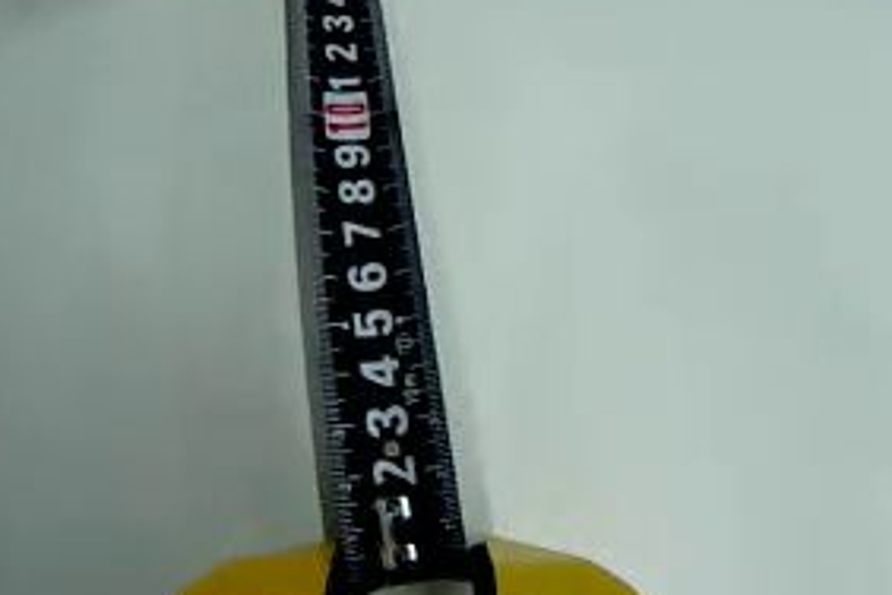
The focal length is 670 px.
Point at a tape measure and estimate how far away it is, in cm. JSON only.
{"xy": [381, 419], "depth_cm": 12.0}
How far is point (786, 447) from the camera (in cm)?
12.7
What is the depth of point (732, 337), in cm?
13.9
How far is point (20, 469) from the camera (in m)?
0.13
